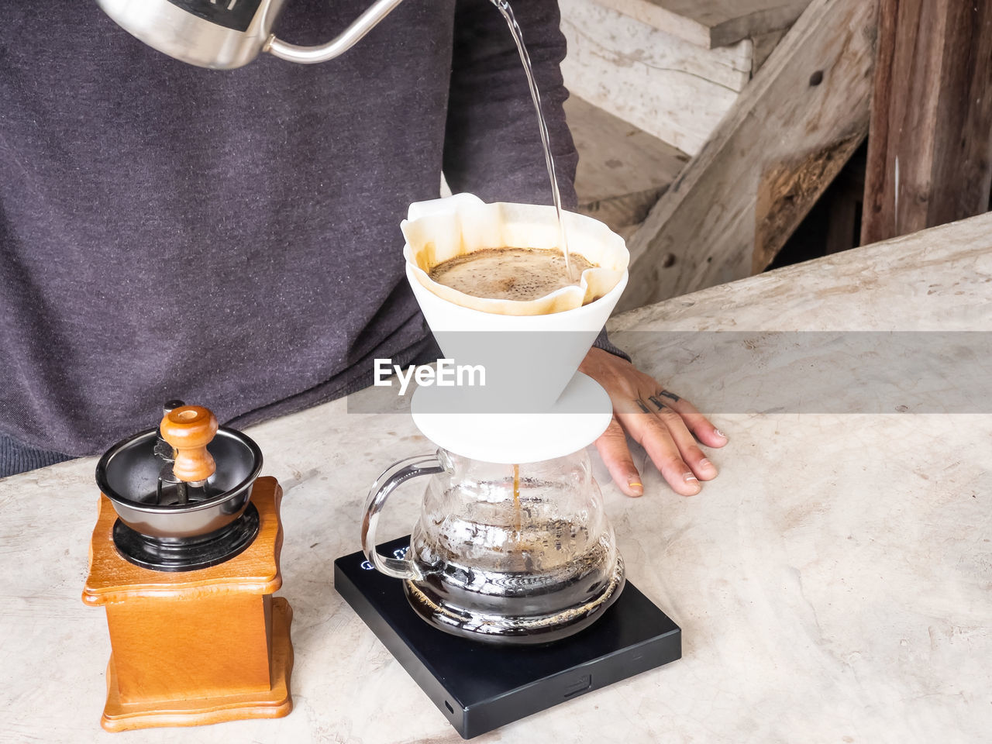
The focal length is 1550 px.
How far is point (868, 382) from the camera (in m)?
1.203
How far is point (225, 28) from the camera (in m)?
0.778
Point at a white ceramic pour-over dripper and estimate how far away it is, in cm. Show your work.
Position in the image: (511, 355)
Edge pixels: (477, 198), (533, 460)
Apparent size = sqrt((533 - 477)**2 + (460 - 198)**2) = 268 px
Physical size ~ 14.1 cm
Distance = focal length * physical size / apparent size = 1550 * 14.1 / 268 = 81.5 cm
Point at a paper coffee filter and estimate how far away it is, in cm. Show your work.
Position in the image: (511, 232)
Edge pixels: (404, 234), (626, 264)
Apparent size = sqrt((626 - 404)**2 + (264 - 234)**2) = 224 px
Physical size ~ 12.2 cm
Distance = focal length * physical size / apparent size = 1550 * 12.2 / 224 = 84.4 cm
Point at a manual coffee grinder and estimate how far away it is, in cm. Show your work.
Position in the image: (190, 576)
Edge pixels: (177, 401), (201, 722)
Apparent size = sqrt((201 - 177)**2 + (722 - 401)**2) = 322 px
Physical size ~ 17.4 cm
Distance = focal length * physical size / apparent size = 1550 * 17.4 / 322 = 83.8 cm
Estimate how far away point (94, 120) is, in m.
1.039
